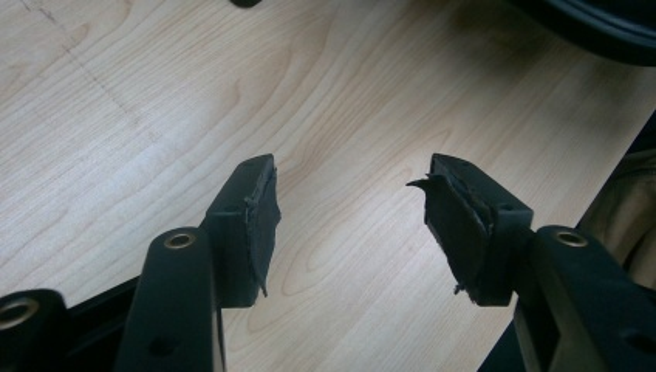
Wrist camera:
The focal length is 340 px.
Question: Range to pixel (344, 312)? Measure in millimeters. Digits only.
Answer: 220

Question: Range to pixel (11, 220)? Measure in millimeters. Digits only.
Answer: 195

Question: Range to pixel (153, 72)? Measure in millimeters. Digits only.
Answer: 230

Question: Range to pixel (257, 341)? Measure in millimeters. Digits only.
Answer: 206

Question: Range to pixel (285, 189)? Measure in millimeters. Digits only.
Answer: 230

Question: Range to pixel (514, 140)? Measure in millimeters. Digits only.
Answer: 274

